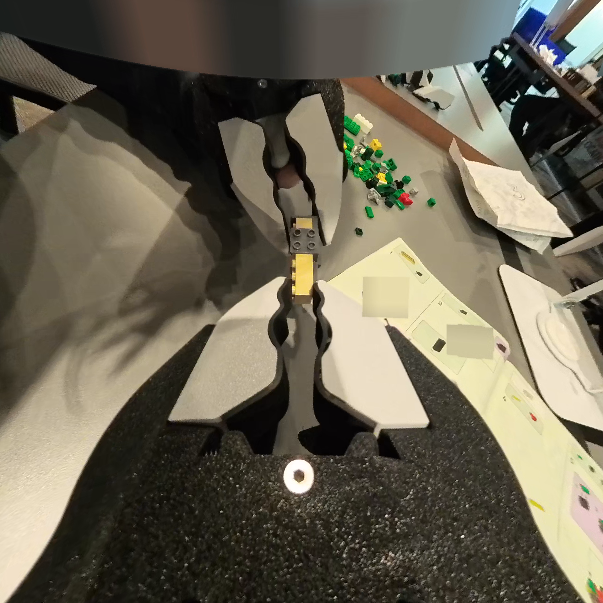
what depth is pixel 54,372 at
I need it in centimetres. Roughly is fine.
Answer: 14cm
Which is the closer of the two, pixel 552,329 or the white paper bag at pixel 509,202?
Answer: pixel 552,329
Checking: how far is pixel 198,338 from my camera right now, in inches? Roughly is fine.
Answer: 3in
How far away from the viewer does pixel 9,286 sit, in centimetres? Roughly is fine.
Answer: 14cm
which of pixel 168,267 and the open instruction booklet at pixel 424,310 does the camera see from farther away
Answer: the open instruction booklet at pixel 424,310
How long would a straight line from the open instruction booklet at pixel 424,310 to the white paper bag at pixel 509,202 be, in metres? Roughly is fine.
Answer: 0.30m
